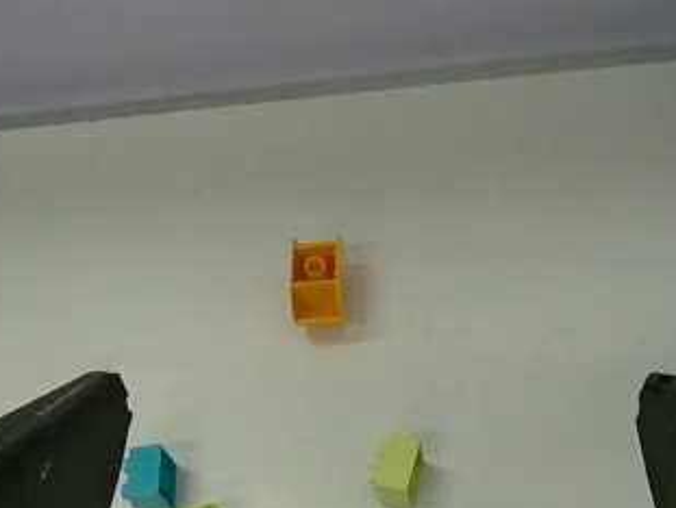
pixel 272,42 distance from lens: 699 mm.
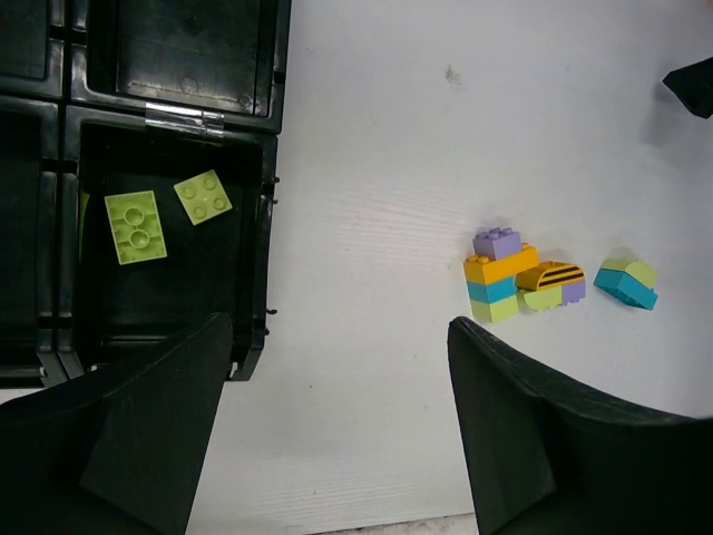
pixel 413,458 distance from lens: 432 mm.
